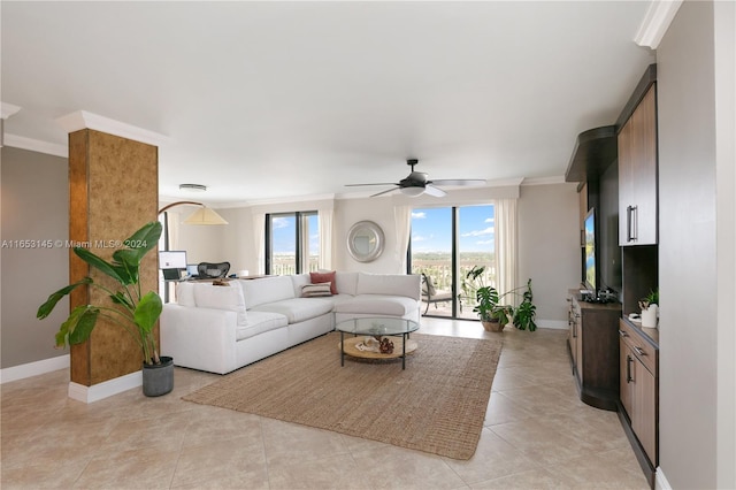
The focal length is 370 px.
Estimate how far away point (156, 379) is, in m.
3.354
